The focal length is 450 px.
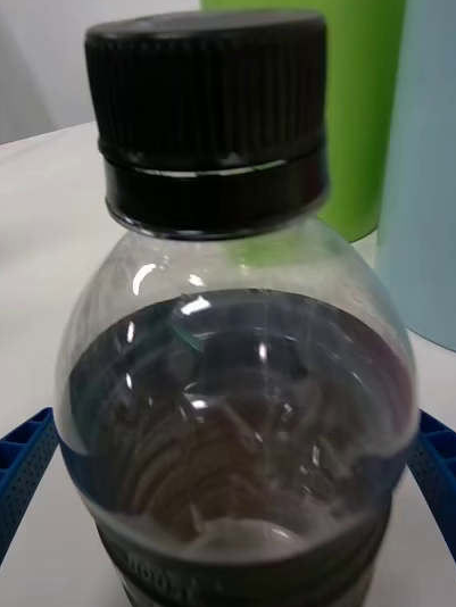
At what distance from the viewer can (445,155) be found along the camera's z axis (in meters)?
0.216

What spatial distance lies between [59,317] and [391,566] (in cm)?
25.0

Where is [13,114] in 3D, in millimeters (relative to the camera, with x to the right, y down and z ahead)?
(-536, -472, 1084)

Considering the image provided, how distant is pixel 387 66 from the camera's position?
294mm

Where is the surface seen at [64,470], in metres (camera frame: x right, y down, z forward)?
(-0.079, 0.080, 0.216)

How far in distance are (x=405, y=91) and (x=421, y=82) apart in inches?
0.58

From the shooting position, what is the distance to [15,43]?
2.967 feet

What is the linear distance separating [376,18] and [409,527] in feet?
0.931

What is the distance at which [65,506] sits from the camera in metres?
0.200

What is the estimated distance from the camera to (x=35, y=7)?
30.76 inches

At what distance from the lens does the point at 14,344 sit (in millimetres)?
295

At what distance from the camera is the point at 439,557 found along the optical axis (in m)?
0.175

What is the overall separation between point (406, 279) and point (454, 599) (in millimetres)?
163

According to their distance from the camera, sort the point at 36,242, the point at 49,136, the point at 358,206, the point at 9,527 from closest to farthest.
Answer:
the point at 9,527 → the point at 358,206 → the point at 36,242 → the point at 49,136

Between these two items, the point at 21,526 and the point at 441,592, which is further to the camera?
the point at 21,526

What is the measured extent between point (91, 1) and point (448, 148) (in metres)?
0.670

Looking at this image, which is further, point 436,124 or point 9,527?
point 436,124

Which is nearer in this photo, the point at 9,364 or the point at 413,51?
the point at 413,51

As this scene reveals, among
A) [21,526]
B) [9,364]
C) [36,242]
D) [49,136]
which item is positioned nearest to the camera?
[21,526]

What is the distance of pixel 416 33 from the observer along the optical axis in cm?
20.8

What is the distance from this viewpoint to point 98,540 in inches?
7.37

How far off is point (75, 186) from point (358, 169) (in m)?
0.345

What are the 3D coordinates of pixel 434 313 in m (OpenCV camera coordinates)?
(0.121, 0.006, 0.262)
